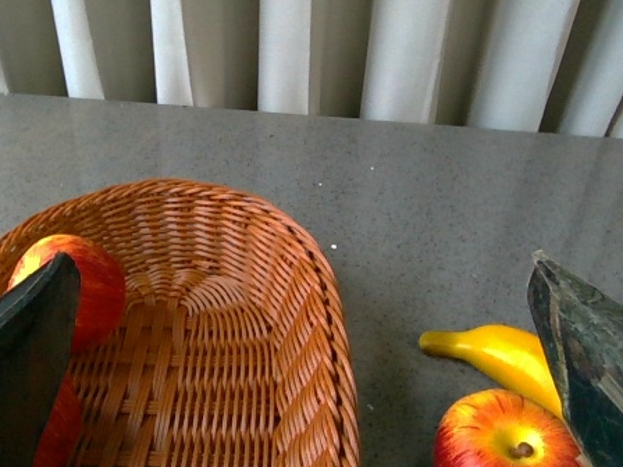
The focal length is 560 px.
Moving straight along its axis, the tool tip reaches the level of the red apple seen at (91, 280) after 0.169 metres.
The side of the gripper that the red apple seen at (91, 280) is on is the left.
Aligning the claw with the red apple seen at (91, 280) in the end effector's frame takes 0.101 metres to the left and 0.157 metres down.
